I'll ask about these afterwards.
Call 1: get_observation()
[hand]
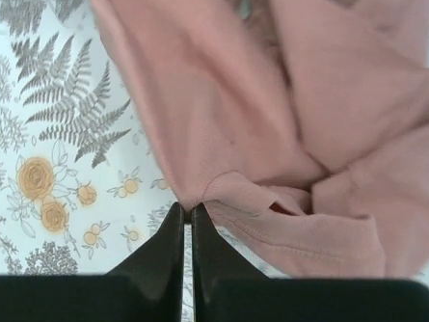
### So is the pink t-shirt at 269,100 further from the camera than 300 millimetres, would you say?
no

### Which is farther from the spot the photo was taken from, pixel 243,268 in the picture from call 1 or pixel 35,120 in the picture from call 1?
pixel 35,120 in the picture from call 1

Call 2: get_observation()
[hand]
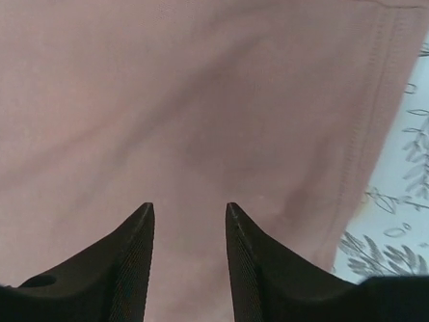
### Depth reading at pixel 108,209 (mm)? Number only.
201

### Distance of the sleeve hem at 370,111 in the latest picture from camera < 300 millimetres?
yes

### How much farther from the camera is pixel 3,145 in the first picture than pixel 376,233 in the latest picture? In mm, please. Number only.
168

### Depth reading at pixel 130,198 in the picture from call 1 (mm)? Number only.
327

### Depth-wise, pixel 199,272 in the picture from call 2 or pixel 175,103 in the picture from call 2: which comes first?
pixel 175,103 in the picture from call 2

